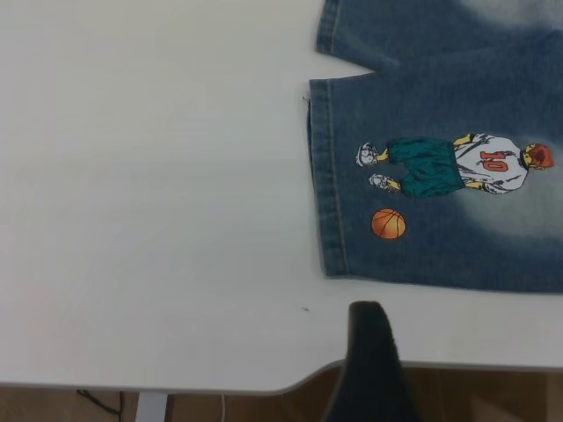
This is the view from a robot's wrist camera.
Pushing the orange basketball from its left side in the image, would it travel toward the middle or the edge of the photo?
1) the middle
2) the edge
2)

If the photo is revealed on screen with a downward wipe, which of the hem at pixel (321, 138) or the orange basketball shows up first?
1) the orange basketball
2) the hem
2)

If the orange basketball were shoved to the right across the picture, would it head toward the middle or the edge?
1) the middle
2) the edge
2)

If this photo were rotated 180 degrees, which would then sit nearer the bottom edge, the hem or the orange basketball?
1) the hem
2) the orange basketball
1)

